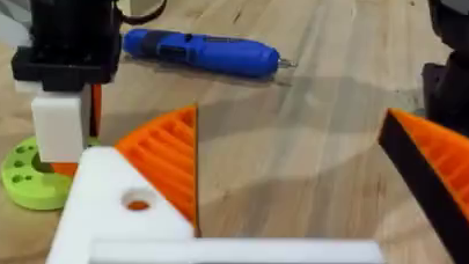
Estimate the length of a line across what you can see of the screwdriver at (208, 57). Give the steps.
True size ~ 4.2 cm
Edges: (207, 70), (211, 37)
Apparent size = sqrt((211 - 207)**2 + (70 - 37)**2) = 33 px
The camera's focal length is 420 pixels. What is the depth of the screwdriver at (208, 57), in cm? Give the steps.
Depth = focal length * true size / apparent size = 420 * 4.2 / 33 = 53.5 cm
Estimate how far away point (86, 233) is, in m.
0.12
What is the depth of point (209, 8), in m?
0.73
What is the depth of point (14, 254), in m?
0.32
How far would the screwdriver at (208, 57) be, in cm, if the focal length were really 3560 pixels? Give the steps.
Depth = focal length * true size / apparent size = 3560 * 4.2 / 33 = 453.1 cm
